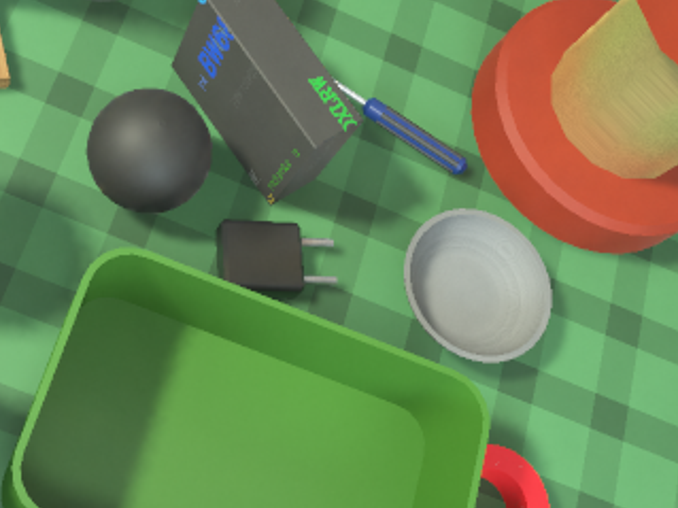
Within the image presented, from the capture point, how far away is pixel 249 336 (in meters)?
0.481

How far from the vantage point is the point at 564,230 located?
56.5 centimetres

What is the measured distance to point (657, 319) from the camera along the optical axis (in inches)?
22.98

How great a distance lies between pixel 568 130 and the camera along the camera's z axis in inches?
21.90

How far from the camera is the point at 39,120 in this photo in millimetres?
499

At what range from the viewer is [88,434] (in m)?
0.456

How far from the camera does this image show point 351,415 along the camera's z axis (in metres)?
0.502

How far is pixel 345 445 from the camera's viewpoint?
0.496 metres
